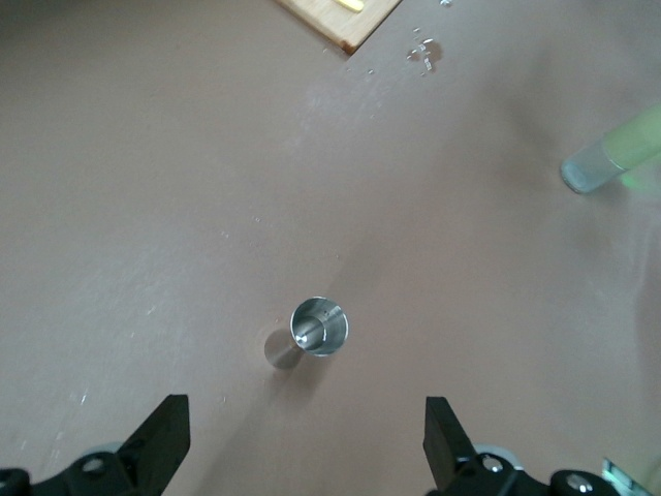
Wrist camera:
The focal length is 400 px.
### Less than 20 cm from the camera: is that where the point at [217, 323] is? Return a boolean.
False

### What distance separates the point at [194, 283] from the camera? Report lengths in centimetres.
Around 40.7 cm.

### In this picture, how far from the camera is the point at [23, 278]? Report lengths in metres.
0.354 m.

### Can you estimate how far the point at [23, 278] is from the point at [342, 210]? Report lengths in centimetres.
About 33.5 cm apart.

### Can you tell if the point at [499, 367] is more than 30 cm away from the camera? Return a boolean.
True

